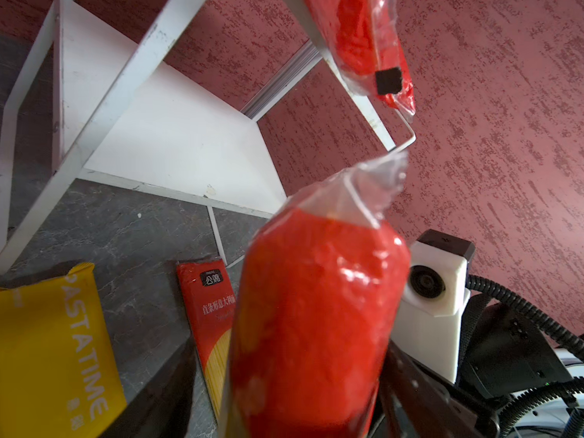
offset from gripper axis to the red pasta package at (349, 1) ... right 2.4 centimetres / up 10.7 centimetres
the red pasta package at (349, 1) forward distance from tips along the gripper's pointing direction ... 5.7 centimetres
